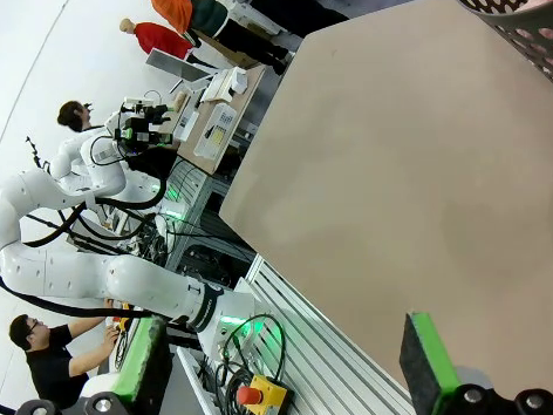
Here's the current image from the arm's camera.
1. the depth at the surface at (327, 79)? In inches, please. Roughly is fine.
That's 37 inches.
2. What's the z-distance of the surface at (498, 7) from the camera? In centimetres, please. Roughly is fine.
Somewhere near 35 centimetres.
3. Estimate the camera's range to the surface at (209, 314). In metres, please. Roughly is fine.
It's 1.03 metres away.
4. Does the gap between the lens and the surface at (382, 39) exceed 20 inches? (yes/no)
Yes
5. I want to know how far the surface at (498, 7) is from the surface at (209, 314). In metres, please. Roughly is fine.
It comes to 0.91 metres.
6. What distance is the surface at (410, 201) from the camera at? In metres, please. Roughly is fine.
0.56 metres, roughly.
